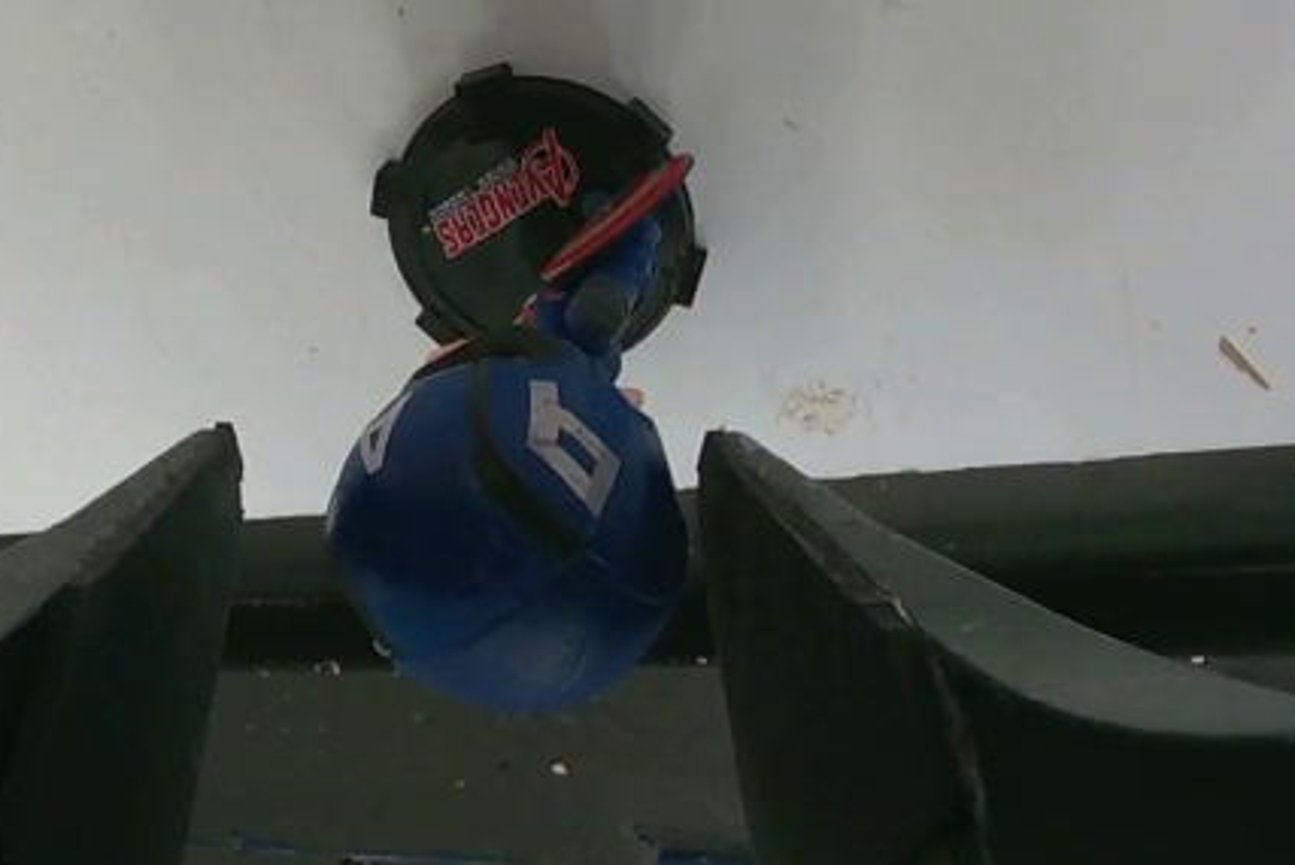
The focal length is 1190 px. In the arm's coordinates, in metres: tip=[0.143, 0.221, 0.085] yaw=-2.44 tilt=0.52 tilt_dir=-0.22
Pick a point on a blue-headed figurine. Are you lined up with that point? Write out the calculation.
Blue-headed figurine: at (511, 523)
Where the gripper would land: (468, 458)
Gap right in the picture ~ 0.013 m
Gap up in the picture ~ 0.009 m, ignoring height (the point only appears below the landing spot because of the viewpoint)
Picture right, in the arm's axes = (cos(yaw), sin(yaw)) = (cos(-2.44), sin(-2.44)) = (-0.764, -0.645)
Picture up, in the arm's axes = (-sin(yaw), cos(yaw)) = (0.645, -0.764)
Move = gap right * picture right + gap up * picture up = 0.013 * (-0.764, -0.645) + 0.009 * (0.645, -0.764) = (-0.004, -0.015) m
New position = tip + move = (0.143, 0.221) + (-0.004, -0.015) = (0.139, 0.206) m
Length of the move = sqrt((-0.004)**2 + (-0.015)**2) = 0.016 m
Lined up (within 0.02 m)? 0.016 < 0.02, so yes
